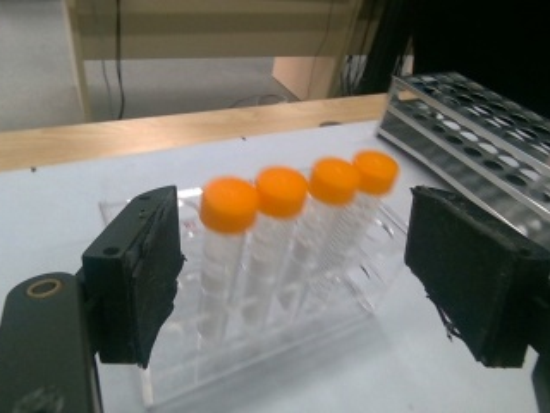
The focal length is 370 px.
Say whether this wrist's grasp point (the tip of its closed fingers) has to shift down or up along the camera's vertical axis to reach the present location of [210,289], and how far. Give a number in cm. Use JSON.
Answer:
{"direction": "down", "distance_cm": 3.4}

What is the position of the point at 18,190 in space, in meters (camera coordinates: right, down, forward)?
(-0.203, -0.013, 0.283)

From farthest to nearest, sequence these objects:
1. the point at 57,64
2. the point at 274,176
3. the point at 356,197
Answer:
the point at 57,64 > the point at 356,197 > the point at 274,176

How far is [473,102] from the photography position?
1.267 feet

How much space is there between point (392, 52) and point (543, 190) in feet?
4.236

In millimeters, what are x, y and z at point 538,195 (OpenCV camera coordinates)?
(221, -9, 323)

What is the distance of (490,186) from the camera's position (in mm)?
353

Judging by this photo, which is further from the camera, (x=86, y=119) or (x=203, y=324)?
(x=86, y=119)

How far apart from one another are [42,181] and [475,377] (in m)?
0.343

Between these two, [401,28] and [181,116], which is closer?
[181,116]

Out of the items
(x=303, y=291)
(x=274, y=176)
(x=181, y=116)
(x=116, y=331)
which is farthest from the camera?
(x=181, y=116)

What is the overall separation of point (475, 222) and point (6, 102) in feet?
6.773

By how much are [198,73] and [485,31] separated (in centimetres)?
160.2

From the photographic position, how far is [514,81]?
1.008m

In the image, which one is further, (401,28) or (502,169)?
(401,28)

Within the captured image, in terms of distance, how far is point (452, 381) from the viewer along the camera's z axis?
0.228 metres

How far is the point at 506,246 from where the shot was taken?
0.238ft

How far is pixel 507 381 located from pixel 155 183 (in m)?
0.290

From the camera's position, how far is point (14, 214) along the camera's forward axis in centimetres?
26.4

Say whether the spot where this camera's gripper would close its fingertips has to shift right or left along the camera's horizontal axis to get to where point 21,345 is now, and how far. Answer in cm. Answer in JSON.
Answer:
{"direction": "left", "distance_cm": 4.0}

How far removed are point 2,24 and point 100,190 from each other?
2882mm

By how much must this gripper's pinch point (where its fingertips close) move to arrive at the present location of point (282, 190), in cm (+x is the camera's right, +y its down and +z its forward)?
(-0.1, -0.8, 2.8)

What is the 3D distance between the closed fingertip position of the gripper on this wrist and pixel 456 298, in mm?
49

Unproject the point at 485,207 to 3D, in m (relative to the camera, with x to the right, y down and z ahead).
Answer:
(0.193, 0.001, 0.353)

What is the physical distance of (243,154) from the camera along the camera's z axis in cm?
37.6

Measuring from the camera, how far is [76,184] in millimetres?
299

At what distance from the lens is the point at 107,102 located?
1731 millimetres
